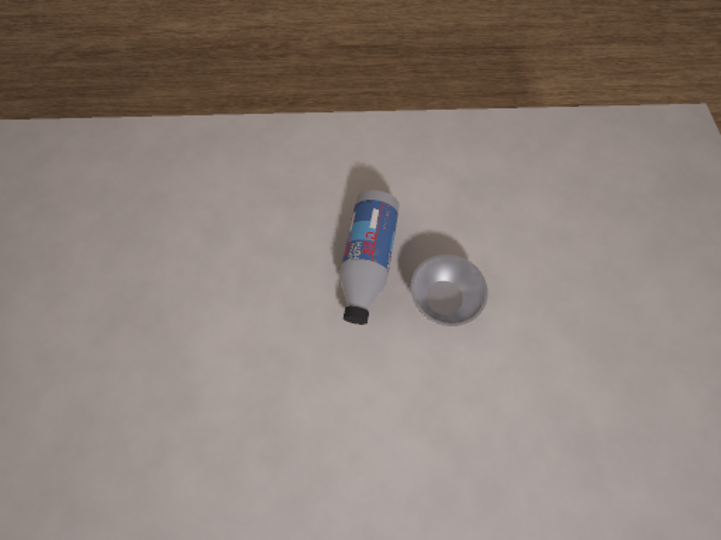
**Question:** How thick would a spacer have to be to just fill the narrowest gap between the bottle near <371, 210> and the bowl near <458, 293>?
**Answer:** 3.0 centimeters

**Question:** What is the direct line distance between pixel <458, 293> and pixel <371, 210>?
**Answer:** 15.6 centimeters

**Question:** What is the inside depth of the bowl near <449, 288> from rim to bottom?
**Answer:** 3.2 centimeters

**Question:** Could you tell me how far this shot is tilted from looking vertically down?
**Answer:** 23°

